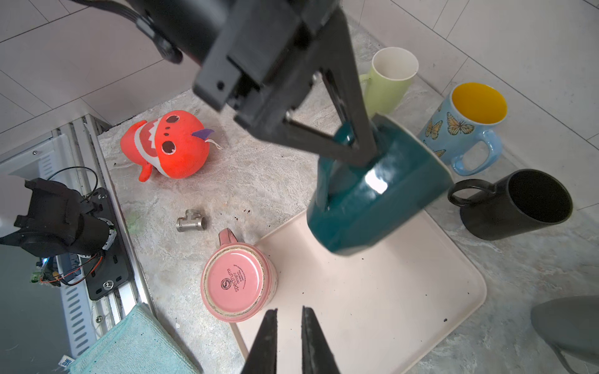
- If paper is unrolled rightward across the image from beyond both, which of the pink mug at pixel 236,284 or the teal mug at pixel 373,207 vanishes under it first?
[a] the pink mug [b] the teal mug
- [a] the pink mug
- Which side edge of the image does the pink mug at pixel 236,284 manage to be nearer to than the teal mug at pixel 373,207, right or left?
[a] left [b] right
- [a] left
